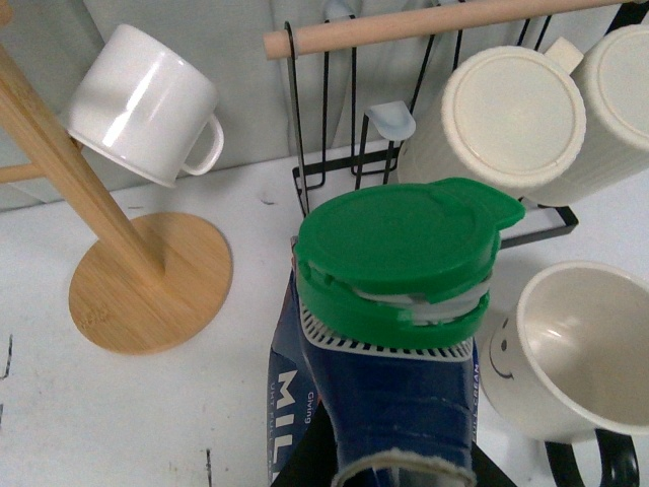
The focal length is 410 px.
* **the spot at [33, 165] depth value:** 0.204 m
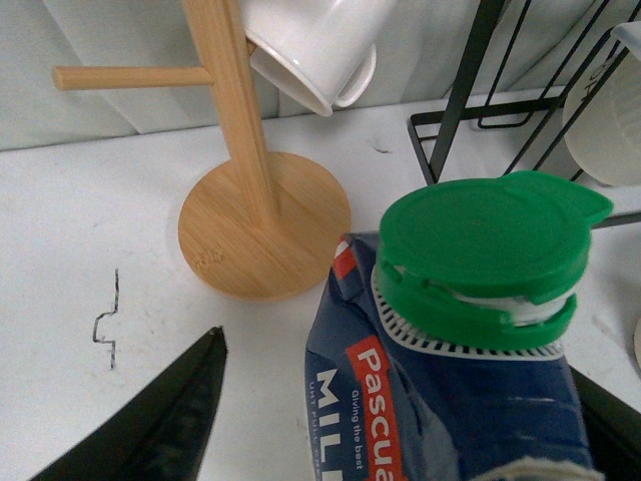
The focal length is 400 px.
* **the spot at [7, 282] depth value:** 0.283 m
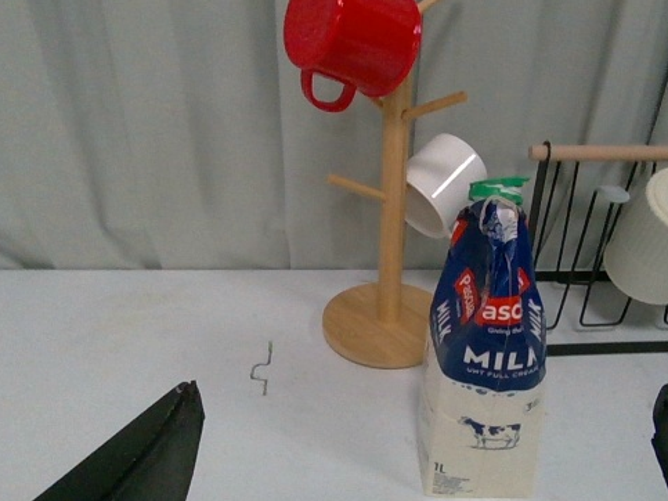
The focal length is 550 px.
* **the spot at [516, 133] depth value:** 0.524 m
